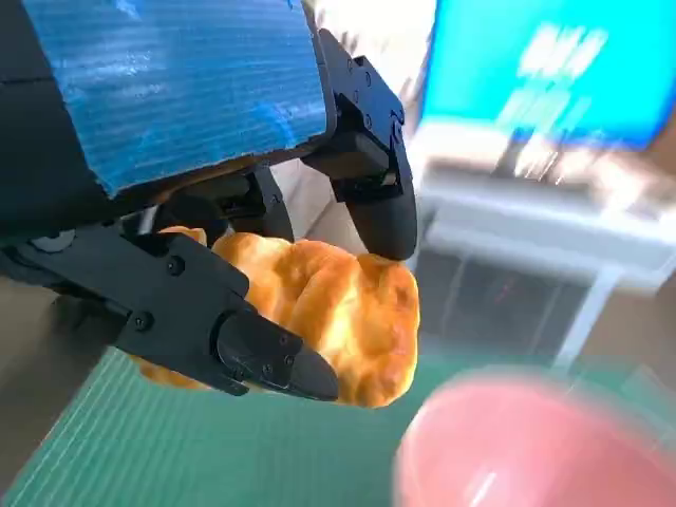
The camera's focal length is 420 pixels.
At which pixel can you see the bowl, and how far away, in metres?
(539, 445), 0.297 m
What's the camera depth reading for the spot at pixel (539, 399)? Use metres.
about 0.304 m
